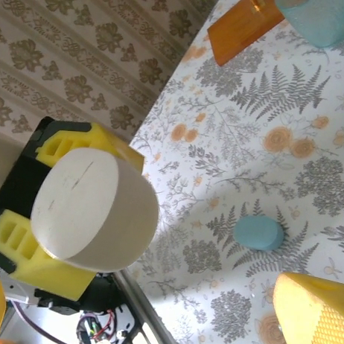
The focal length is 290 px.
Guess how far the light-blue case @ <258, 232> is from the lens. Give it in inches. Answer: 14.1 inches
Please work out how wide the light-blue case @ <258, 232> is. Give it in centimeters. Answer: 6.1 centimeters
